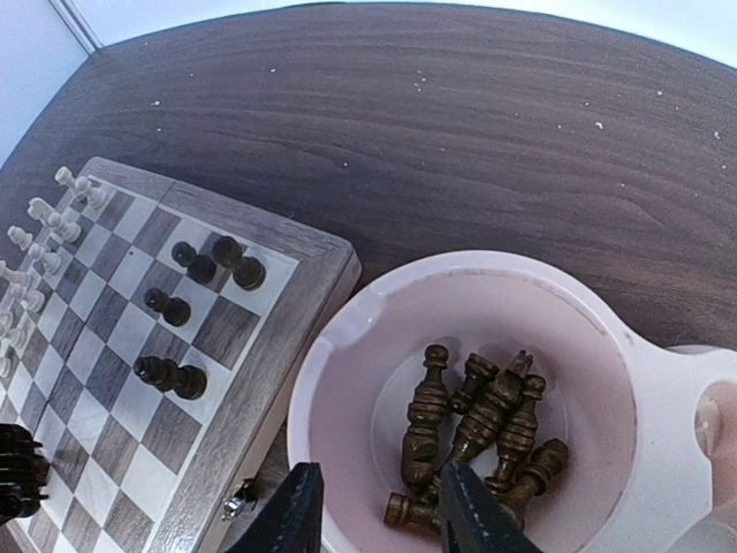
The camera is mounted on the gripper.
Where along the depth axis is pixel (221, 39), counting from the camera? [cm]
38.1 centimeters
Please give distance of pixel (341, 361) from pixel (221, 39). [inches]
16.6 inches
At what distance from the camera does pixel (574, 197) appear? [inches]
8.3 inches
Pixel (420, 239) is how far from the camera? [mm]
217 millimeters
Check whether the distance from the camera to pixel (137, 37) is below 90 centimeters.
Yes
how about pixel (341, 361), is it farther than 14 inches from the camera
No
